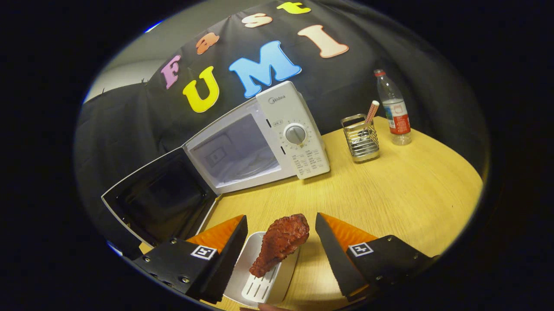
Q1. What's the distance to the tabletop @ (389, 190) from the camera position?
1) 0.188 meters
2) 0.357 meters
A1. 1

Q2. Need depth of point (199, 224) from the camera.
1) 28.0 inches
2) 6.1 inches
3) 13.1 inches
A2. 3

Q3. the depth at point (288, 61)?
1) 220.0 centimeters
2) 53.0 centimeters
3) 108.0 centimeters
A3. 2

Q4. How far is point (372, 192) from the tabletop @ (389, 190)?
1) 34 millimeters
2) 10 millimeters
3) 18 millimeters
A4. 1

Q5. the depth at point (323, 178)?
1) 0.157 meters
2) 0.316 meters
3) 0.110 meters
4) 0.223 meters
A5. 2

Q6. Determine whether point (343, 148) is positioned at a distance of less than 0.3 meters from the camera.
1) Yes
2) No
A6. 2

